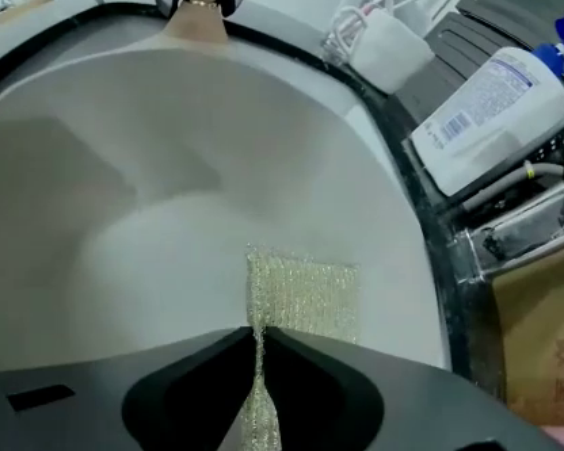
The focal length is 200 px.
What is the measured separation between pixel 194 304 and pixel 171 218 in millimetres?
68

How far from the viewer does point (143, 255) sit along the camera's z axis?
129mm

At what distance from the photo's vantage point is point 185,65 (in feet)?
0.357

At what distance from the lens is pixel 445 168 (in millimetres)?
153

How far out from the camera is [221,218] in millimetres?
161

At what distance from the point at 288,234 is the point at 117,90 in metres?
0.158

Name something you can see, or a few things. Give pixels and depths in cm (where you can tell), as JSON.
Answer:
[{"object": "pan", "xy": [105, 232], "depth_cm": 12.2}, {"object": "scrubber", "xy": [304, 298]}]

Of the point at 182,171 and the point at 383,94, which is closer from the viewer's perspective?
the point at 182,171

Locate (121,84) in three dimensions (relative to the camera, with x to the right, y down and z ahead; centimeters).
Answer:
(-9.9, -9.0, 9.1)

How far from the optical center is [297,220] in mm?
162

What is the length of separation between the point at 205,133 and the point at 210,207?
5.9 centimetres

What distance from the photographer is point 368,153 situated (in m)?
0.152

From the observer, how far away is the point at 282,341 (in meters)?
0.091

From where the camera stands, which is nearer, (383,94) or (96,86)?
(96,86)

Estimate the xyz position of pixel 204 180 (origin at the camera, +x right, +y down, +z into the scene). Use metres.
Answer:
(-0.064, -0.037, 0.158)

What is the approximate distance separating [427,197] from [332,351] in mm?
143

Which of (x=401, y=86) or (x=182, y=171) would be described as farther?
(x=401, y=86)

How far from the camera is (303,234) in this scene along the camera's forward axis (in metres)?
0.158
